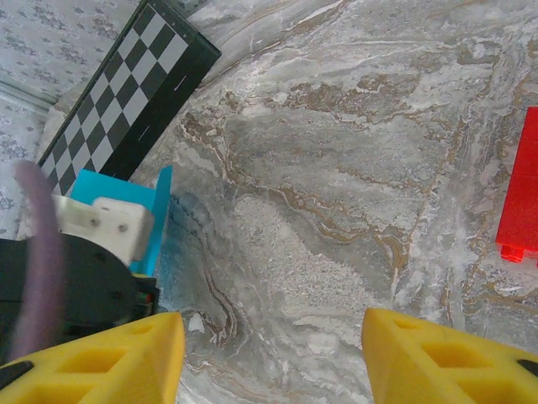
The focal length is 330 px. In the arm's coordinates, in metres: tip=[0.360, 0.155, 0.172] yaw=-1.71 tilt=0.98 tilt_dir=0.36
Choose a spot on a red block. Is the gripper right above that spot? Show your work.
Red block: pixel (518, 226)
Going straight down, the gripper lands at: (411, 326)
Error right in the image ≈ 0.067 m
Error up in the image ≈ 0.046 m
Image right, in the arm's axes = (cos(yaw), sin(yaw)) = (cos(-1.71), sin(-1.71)) = (-0.139, -0.990)
Image up, in the arm's axes = (-sin(yaw), cos(yaw)) = (0.990, -0.139)
Move = error right × image right + error up × image up = 0.067 × (-0.139, -0.990) + 0.046 × (0.990, -0.139) = (0.036, -0.073) m
Goal = tip + move = (0.360, 0.155) + (0.036, -0.073) = (0.396, 0.082) m
Distance to move = √(0.036² + (-0.073)²) = 0.081 m
Lined up (within 0.02 m)? 0.081 ≥ 0.02, so no
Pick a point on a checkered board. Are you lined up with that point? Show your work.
Checkered board: pixel (160, 59)
Going straight down, the gripper lands at: (411, 326)
Error right in the image ≈ -0.230 m
Error up in the image ≈ 0.312 m
Image right, in the arm's axes = (cos(yaw), sin(yaw)) = (cos(-1.71), sin(-1.71)) = (-0.139, -0.990)
Image up, in the arm's axes = (-sin(yaw), cos(yaw)) = (0.990, -0.139)
Move = error right × image right + error up × image up = -0.230 × (-0.139, -0.990) + 0.312 × (0.990, -0.139) = (0.341, 0.184) m
Goal = tip + move = (0.360, 0.155) + (0.341, 0.184) = (0.701, 0.339) m
Distance to move = √(0.341² + 0.184²) = 0.387 m
Lined up (within 0.02 m)? 0.387 ≥ 0.02, so no
